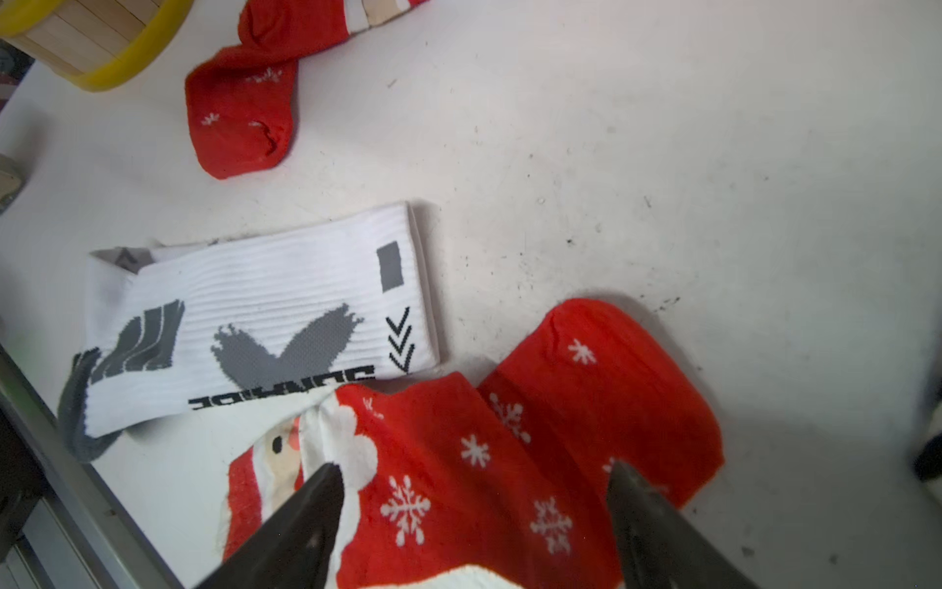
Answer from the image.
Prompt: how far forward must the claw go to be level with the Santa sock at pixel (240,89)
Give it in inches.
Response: 7.9 in.

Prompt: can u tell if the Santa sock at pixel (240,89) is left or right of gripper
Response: Looks like left.

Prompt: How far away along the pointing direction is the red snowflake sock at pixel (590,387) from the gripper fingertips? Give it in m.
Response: 0.044 m ahead.

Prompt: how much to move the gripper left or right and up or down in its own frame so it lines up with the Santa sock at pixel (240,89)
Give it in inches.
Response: You'd move 6.5 in left and 4.0 in up.

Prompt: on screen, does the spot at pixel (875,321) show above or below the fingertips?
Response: In the frame, the spot at pixel (875,321) is above the fingertips.

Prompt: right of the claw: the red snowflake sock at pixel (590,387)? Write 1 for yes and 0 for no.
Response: 1

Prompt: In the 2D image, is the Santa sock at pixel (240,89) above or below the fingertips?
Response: In the 2D image, the Santa sock at pixel (240,89) is above the fingertips.

